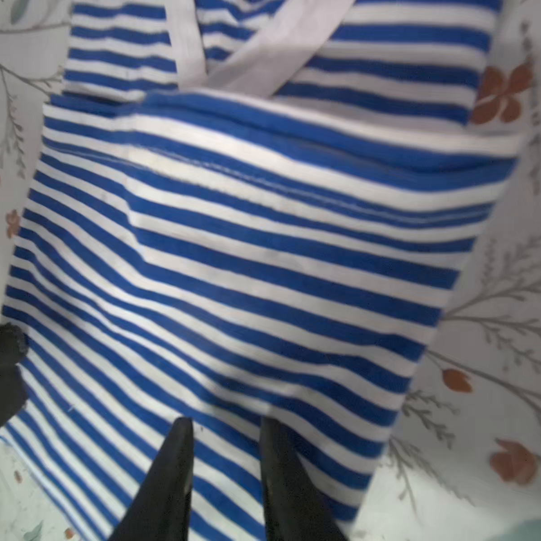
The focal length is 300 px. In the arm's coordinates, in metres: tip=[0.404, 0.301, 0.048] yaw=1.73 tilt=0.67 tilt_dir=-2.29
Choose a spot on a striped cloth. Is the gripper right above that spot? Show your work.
Striped cloth: pixel (246, 239)
Where the gripper would land: (245, 413)
Error right in the image ≈ 0.003 m
Error up in the image ≈ 0.058 m
Image right, in the arm's axes = (cos(yaw), sin(yaw)) = (cos(1.73), sin(1.73)) = (-0.159, 0.987)
Image up, in the arm's axes = (-sin(yaw), cos(yaw)) = (-0.987, -0.159)
Move = error right · image right + error up · image up = 0.003 · (-0.159, 0.987) + 0.058 · (-0.987, -0.159) = (-0.058, -0.006) m
Target = tip + move = (0.404, 0.301) + (-0.058, -0.006) = (0.346, 0.295) m
Distance to move = √((-0.058)² + (-0.006)²) = 0.058 m
Lined up (within 0.02 m)? 0.058 ≥ 0.02, so no
